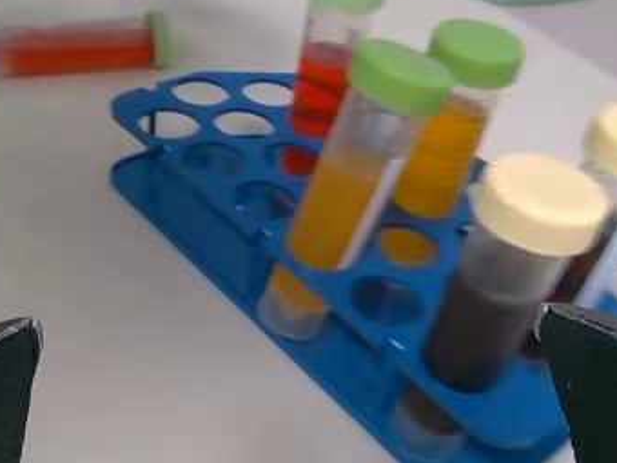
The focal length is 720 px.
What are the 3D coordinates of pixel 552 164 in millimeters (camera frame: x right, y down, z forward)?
(71, -19, 222)

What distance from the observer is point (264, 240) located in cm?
28.5

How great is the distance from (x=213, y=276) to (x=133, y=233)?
49mm

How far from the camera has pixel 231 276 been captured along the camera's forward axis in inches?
12.27

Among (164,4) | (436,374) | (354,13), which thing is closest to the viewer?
(436,374)

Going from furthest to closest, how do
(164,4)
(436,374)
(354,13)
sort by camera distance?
(164,4), (354,13), (436,374)

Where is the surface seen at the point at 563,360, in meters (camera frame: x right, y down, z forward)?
(0.034, 0.017, 0.098)

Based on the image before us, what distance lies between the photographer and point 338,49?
327 millimetres

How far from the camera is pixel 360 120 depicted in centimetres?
24.9

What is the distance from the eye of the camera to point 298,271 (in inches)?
10.76

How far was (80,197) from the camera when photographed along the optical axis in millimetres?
349

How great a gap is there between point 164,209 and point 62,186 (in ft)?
0.20

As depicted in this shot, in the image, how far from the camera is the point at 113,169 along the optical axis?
359 mm

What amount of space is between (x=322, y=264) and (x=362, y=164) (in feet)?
0.14

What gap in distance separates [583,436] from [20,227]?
287mm

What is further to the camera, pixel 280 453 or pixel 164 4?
pixel 164 4

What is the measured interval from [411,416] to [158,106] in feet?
0.62

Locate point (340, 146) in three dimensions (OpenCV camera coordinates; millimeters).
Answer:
(10, -29, 256)

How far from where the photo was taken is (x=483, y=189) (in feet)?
0.71

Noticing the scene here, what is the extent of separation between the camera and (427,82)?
244 millimetres

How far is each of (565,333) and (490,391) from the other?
0.503ft

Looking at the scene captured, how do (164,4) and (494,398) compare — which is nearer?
(494,398)
